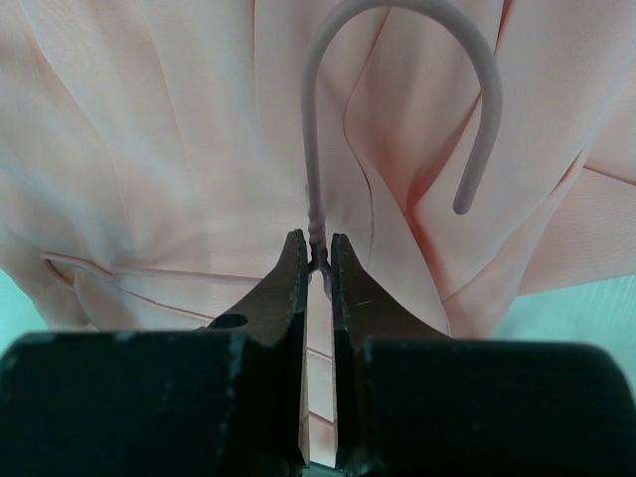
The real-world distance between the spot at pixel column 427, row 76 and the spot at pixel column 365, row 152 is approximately 49 millimetres.
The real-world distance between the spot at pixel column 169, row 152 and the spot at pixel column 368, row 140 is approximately 121 millimetres.
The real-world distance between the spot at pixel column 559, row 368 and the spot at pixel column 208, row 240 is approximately 252 millimetres.
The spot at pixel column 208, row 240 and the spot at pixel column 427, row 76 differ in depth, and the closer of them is the spot at pixel column 427, row 76.
